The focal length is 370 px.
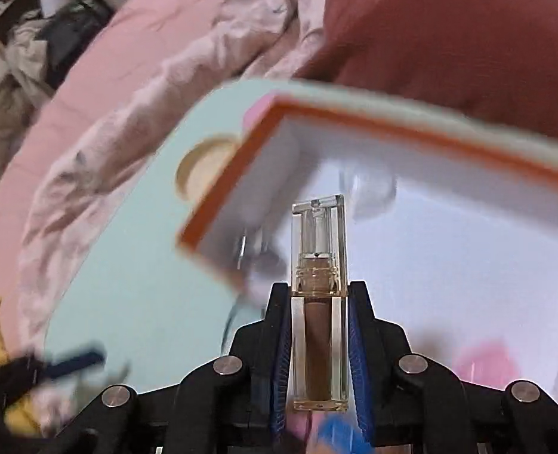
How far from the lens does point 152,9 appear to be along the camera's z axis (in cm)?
89.6

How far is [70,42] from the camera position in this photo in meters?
1.33

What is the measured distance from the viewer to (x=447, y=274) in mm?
212

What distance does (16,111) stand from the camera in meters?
1.51

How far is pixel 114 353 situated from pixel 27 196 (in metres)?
0.68

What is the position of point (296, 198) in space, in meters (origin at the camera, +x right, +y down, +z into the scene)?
(0.013, -0.021, 0.275)

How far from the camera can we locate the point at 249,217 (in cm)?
25.9

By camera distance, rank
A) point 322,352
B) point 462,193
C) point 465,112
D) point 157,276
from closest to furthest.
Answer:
1. point 322,352
2. point 462,193
3. point 465,112
4. point 157,276

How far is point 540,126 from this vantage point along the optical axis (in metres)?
0.21

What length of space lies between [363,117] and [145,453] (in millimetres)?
207

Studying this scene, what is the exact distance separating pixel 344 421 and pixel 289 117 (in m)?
0.20

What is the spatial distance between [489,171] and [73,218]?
0.49m

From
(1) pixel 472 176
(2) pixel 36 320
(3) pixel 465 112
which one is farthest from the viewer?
(2) pixel 36 320

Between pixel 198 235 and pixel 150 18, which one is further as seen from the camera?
pixel 150 18

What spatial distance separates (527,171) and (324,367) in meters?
0.15

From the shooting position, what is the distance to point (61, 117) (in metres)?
0.82

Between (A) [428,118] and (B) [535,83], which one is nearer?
(B) [535,83]

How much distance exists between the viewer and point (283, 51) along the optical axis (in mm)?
539

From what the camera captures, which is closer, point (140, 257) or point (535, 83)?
point (535, 83)

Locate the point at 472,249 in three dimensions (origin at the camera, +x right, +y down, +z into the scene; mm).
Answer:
(124, 16, 212)

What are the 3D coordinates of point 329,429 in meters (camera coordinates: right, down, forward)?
(0.023, 0.106, 0.169)

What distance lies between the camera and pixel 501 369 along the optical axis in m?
0.17

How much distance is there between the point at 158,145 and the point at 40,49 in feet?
4.47
